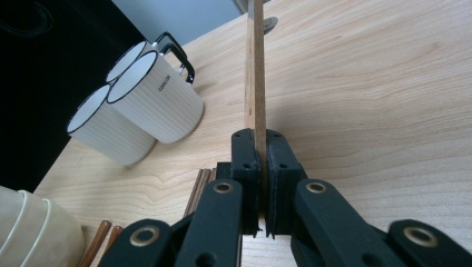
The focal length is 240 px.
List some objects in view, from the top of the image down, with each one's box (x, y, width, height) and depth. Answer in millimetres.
1. white ribbed mug: [106, 31, 81, 54]; 387 mm
2. white ribbed mug: [107, 44, 97, 100]; 272 mm
3. white ribbed mug: [67, 85, 89, 81]; 300 mm
4. brown wooden chopsticks: [184, 168, 32, 49]; 257 mm
5. white bowl: [21, 199, 64, 68]; 273 mm
6. brown wooden chopsticks: [79, 220, 43, 47]; 285 mm

